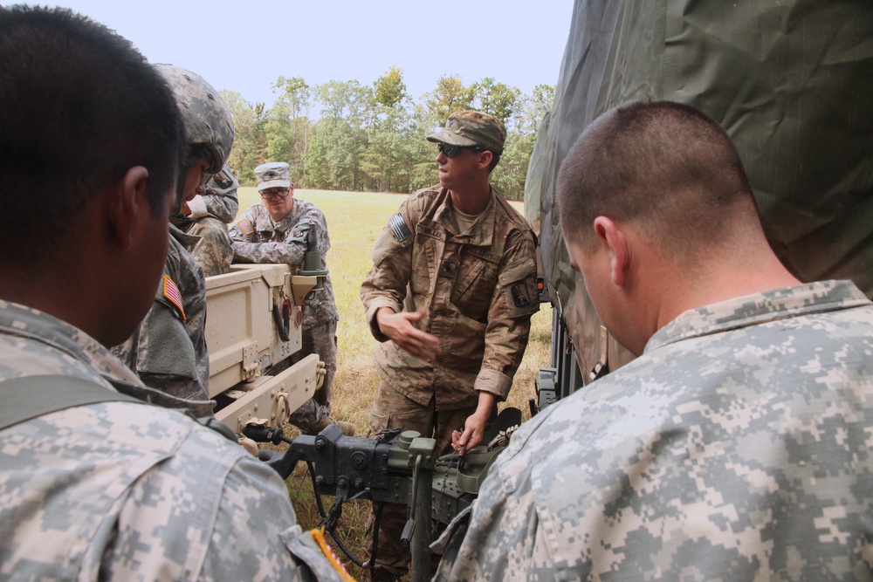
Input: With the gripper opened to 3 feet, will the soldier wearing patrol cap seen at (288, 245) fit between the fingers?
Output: Yes
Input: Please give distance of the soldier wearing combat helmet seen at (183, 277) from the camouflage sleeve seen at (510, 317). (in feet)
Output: Roughly 3.7 feet
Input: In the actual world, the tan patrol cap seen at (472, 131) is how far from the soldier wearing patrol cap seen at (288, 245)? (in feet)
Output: Roughly 4.4 feet
